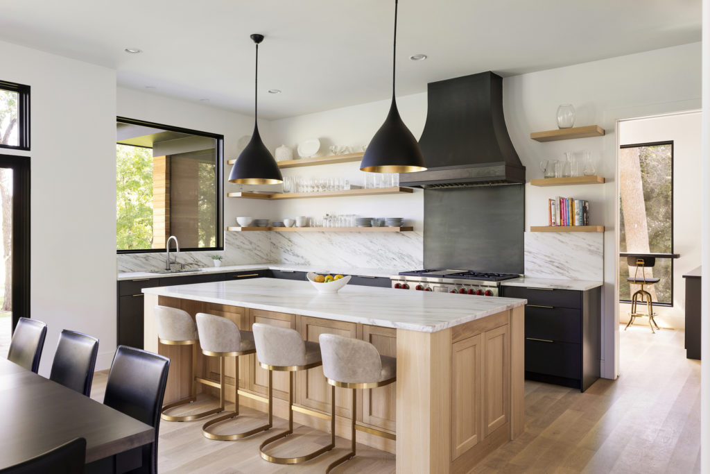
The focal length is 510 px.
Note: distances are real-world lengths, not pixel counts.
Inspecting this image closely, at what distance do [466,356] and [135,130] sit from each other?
4.64 m

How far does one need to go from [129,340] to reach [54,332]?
0.71m

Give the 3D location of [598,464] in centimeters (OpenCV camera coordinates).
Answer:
(138, 129, 287)

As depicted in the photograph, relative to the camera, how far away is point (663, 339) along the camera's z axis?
6.24 meters

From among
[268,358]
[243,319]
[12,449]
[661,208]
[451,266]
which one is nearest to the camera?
[12,449]

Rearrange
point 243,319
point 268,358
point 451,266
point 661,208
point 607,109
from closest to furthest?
point 268,358, point 243,319, point 607,109, point 451,266, point 661,208

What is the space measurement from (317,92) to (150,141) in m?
2.01

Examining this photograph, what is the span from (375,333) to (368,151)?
1.13m

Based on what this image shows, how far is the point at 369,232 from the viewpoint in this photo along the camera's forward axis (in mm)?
6141

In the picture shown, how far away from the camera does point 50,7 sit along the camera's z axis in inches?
139

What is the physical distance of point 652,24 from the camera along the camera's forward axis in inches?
148

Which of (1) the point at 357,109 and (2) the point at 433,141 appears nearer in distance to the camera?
(2) the point at 433,141

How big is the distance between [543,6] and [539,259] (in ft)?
7.77

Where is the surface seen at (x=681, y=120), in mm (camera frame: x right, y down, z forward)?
(4428, -1581, 6879)

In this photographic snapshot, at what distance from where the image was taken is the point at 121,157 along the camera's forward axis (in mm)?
5648

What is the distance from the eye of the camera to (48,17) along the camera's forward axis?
3.68 m

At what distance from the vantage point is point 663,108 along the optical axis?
4258mm

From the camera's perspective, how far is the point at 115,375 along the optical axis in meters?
1.98

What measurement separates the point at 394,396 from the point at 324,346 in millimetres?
674

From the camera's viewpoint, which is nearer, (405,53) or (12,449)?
(12,449)

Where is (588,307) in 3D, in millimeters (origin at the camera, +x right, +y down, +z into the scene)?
(1980, 594, 4301)

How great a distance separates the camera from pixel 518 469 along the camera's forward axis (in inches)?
110

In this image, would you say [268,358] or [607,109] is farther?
[607,109]
